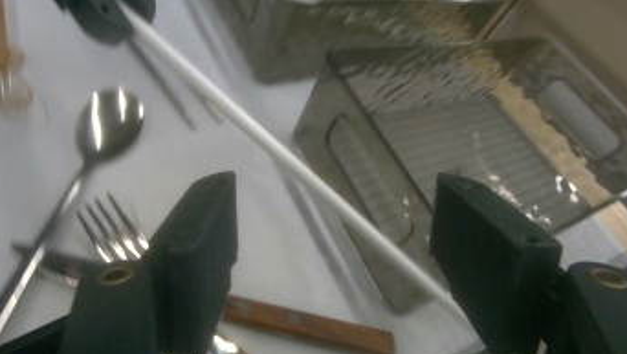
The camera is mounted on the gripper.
In camera coordinates, point (385,345) has a depth of 0.221 m.
The distance from the camera to the shiny metal spoon at (105,127) is 0.236 m.
The depth of the steel fork at (107,224) is 0.214 m.
In camera coordinates, point (373,261) has a depth of 0.249 m.
In this image, the depth of point (19,33) is roughly 0.263 m.
The camera's distance to point (217,70) comes out to 0.310 m.
The steel fork at (107,224) lies at a distance from the shiny metal spoon at (105,127) of about 0.062 m.
The distance between the lens and point (310,208) is 0.268 m.
